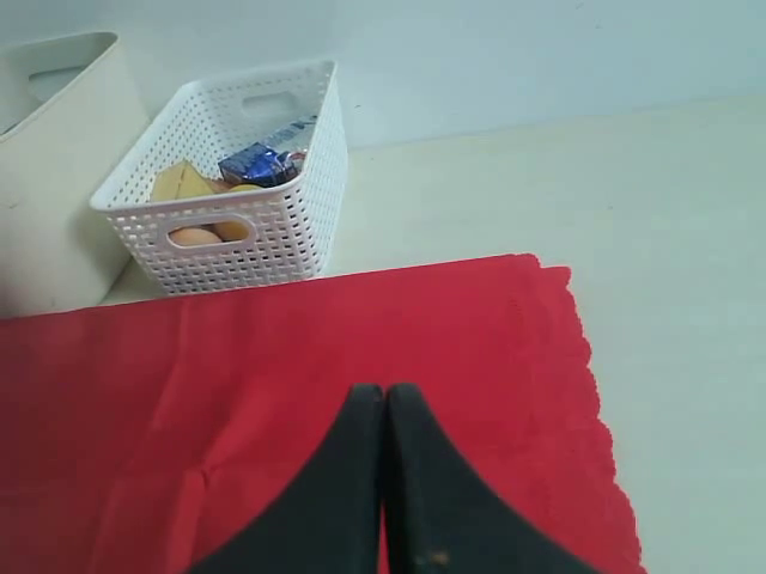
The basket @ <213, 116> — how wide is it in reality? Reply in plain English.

The span of the basket @ <213, 116> from edge to edge is 205 millimeters.

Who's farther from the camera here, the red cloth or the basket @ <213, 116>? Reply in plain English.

As for the red cloth and the basket @ <213, 116>, the farther away is the basket.

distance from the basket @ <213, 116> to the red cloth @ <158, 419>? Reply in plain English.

Between the basket @ <213, 116> and the red cloth @ <158, 419>, the distance is 315 millimeters.

